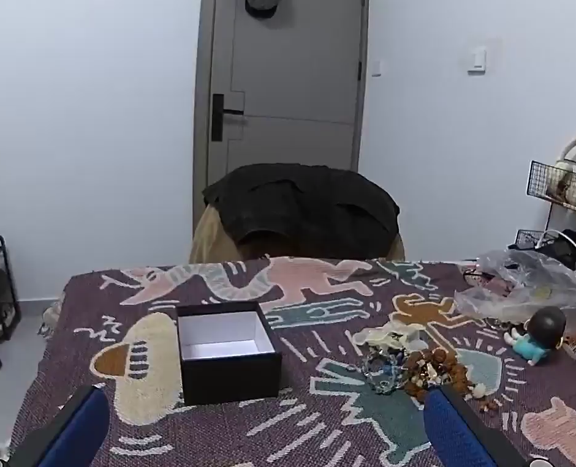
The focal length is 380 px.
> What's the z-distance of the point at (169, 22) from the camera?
Roughly 1539 millimeters.
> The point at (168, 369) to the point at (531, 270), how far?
634 millimeters
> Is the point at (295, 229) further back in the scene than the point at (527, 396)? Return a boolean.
true
